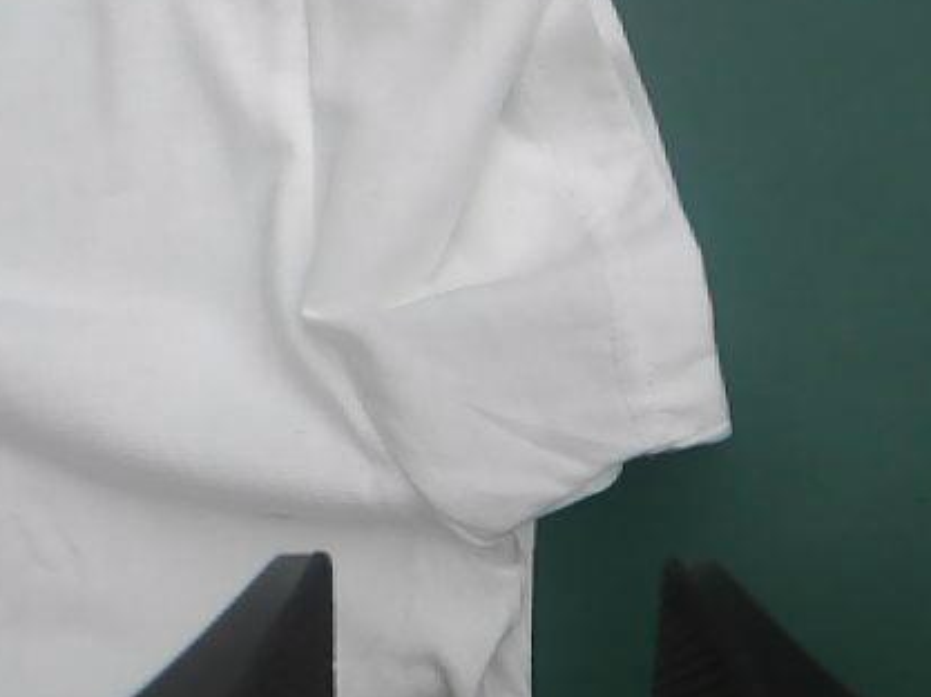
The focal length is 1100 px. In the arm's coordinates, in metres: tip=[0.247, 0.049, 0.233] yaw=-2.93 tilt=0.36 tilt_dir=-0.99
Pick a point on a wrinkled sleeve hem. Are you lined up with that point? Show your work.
Wrinkled sleeve hem: at (541, 387)
Spot straight below the gripper: (561, 478)
Offset right in the picture ≈ -0.005 m
Offset up in the picture ≈ 0.020 m
Picture right, in the arm's axes = (cos(yaw), sin(yaw)) = (cos(-2.93), sin(-2.93)) = (-0.978, -0.210)
Picture up, in the arm's axes = (-sin(yaw), cos(yaw)) = (0.210, -0.978)
Move = offset right · picture right + offset up · picture up = -0.005 · (-0.978, -0.210) + 0.020 · (0.210, -0.978) = (0.009, -0.019) m
New position = tip + move = (0.247, 0.049) + (0.009, -0.019) = (0.256, 0.030) m
Length of the move = √(0.009² + (-0.019)²) = 0.021 m
Lined up (within 0.02 m)? 0.021 ≥ 0.02, so no
